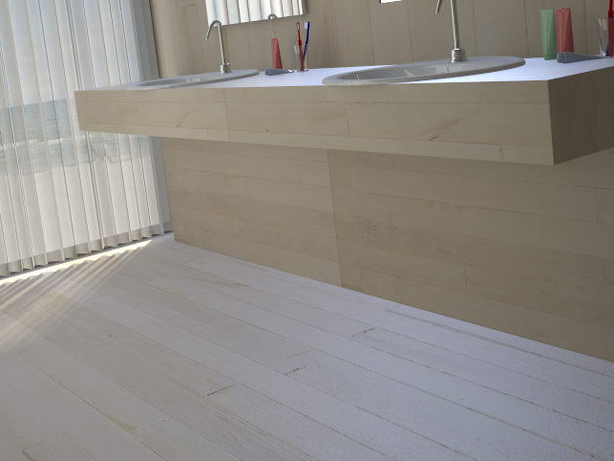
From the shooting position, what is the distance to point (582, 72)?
1.82 metres

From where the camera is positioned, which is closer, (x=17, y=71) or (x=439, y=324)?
(x=439, y=324)

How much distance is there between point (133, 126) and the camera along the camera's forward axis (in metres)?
3.22

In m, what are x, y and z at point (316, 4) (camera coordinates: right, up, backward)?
(0.04, 0.82, -3.03)

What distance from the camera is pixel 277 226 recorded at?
3.31 m

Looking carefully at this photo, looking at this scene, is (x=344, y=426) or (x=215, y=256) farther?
(x=215, y=256)

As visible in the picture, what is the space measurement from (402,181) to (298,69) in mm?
616

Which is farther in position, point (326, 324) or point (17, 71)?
point (17, 71)

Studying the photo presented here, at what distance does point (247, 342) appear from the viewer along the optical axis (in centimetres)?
265

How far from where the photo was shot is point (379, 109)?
2.13 m

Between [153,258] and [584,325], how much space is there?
6.57 ft

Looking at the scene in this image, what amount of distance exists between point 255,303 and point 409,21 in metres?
1.10

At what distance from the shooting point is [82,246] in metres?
3.82

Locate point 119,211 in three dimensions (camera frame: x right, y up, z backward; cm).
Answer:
(-87, 8, -391)

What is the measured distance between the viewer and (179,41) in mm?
3833

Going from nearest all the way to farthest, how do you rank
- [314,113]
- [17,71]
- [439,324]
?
1. [314,113]
2. [439,324]
3. [17,71]

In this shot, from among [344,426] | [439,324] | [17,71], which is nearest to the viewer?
[344,426]

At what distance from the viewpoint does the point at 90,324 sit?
2.96 m

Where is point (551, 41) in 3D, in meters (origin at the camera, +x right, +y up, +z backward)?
(0.64, 0.49, -2.22)

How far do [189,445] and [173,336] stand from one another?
0.76 meters

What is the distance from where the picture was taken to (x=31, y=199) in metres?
3.63

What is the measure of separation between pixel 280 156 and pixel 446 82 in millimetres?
1319

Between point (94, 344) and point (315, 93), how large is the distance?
1.13 meters
